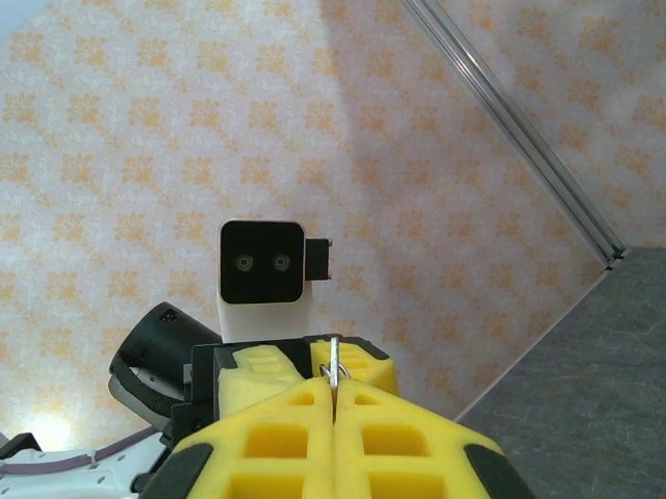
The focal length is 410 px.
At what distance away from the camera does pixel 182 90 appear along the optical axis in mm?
665

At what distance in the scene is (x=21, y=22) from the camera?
63.1 cm

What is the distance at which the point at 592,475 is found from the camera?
0.439m

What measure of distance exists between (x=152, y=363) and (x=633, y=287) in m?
0.681

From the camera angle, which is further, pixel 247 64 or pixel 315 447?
pixel 247 64

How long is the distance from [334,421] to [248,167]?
25.64 inches

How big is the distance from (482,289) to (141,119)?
0.659 meters

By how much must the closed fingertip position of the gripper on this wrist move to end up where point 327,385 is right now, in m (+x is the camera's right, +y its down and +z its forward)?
(-0.002, -0.006, -0.008)

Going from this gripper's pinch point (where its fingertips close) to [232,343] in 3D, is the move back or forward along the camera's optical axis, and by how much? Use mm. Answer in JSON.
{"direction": "forward", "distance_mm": 94}

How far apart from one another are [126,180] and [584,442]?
0.744 m

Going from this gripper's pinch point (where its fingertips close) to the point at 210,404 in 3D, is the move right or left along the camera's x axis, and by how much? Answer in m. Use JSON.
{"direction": "left", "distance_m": 0.057}

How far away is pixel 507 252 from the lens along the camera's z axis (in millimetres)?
749

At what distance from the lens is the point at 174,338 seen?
0.254 metres

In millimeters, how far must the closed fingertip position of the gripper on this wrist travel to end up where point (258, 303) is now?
115

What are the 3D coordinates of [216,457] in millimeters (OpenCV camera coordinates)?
(-18, 32, 61)

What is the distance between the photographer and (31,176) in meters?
0.641

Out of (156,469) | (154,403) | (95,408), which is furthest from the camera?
(95,408)

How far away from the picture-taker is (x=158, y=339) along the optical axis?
25.1cm

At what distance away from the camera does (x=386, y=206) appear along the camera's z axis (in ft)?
2.351

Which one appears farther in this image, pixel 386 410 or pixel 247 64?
pixel 247 64

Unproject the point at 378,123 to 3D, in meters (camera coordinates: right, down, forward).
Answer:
(0.072, -0.215, 0.709)

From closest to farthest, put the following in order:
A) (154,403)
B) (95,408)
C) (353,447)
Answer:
(353,447) → (154,403) → (95,408)

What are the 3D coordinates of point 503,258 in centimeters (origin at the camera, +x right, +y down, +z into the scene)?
(30.6, 2.3, 74.9)

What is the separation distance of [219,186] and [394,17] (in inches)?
16.70

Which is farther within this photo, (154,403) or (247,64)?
(247,64)

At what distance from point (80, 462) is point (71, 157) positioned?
1.657ft

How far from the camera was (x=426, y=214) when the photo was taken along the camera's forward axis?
0.727 metres
